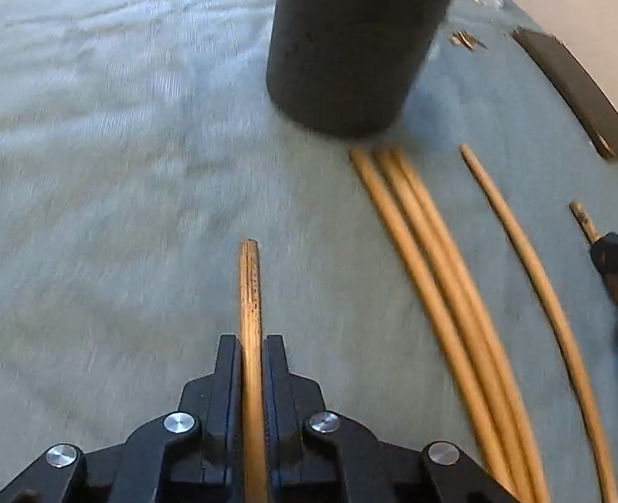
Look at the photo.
Checking the spot at (240, 156) against the spot at (435, 428), the farther from the camera turns out to be the spot at (240, 156).
Along the camera's viewing axis, the spot at (233, 376) is 9 centimetres out.
In this image, the depth of the spot at (441, 225) is roughly 16 centimetres.
Between the spot at (116, 378) and the spot at (65, 165), the one lying at greater depth is the spot at (65, 165).
The spot at (93, 144) has a depth from the camera of 15 centimetres.
A string stretched from the spot at (233, 376) to the spot at (441, 225) would measure 11 centimetres.
The spot at (116, 378) and the spot at (93, 144) are 11 centimetres apart.
